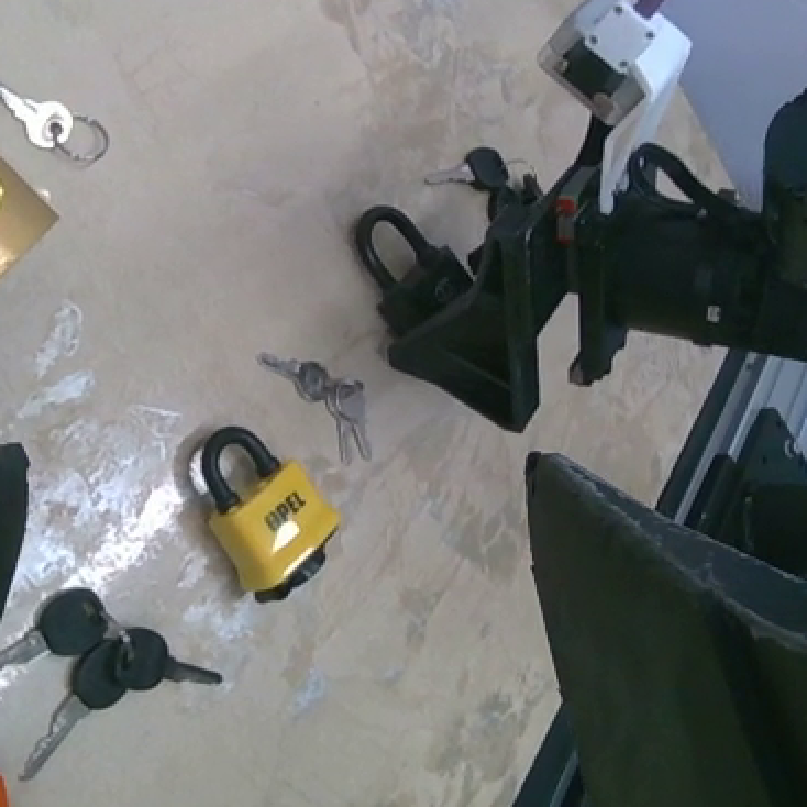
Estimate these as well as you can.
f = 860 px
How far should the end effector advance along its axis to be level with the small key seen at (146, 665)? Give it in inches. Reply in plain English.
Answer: 1.5 inches in the pointing direction.
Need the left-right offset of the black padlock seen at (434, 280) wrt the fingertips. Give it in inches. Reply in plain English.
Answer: Just about 2.7 inches right.
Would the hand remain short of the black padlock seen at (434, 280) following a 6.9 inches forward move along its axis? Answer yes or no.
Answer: Yes
